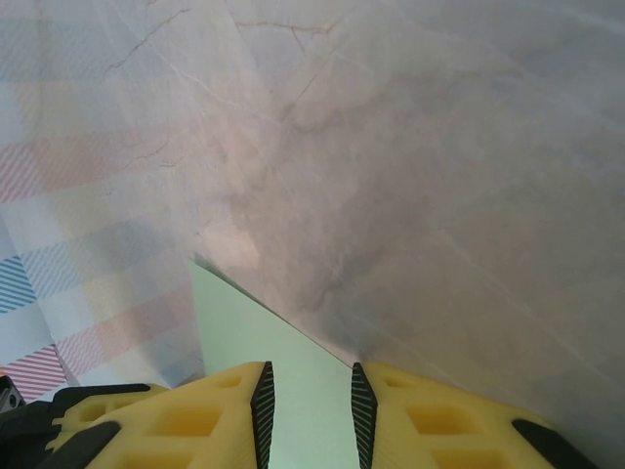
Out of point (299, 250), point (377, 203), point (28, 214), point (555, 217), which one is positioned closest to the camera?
point (555, 217)

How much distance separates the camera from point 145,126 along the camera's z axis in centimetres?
13.0

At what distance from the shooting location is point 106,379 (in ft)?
1.223

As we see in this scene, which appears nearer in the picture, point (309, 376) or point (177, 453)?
point (177, 453)

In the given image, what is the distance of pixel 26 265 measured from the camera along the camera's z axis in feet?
1.807

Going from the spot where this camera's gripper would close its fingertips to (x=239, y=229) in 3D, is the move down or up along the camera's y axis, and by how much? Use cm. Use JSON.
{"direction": "up", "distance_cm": 3.7}

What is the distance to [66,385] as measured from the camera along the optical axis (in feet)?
2.324

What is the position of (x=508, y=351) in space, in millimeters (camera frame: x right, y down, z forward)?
(33, 19, 63)

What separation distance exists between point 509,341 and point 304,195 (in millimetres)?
49

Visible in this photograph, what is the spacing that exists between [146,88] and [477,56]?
4.03 inches

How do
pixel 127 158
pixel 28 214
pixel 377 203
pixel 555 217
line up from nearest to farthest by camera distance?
pixel 555 217, pixel 377 203, pixel 127 158, pixel 28 214

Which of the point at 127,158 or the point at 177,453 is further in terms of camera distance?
the point at 127,158

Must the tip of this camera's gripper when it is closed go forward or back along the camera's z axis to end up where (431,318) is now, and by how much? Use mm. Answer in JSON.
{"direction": "back", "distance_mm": 21}

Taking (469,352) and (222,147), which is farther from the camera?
(222,147)

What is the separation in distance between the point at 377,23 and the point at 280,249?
0.056 meters

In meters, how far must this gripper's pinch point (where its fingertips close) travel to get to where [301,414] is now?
0.035

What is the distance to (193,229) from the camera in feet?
0.424

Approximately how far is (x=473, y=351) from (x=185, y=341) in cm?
13.8

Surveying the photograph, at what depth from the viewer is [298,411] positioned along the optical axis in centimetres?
12.1

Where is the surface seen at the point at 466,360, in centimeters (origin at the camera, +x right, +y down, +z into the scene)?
(2.9, 2.3, 7.0)

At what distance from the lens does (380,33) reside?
0.060 metres

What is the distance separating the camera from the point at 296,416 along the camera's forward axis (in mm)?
123

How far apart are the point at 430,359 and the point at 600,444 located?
28 millimetres

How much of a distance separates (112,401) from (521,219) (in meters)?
0.182

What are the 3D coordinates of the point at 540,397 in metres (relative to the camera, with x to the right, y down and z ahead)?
(0.038, 0.026, 0.062)

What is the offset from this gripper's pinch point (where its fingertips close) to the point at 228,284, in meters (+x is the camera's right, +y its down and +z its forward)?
(-0.027, -0.019, 0.032)

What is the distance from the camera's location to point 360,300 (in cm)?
8.4
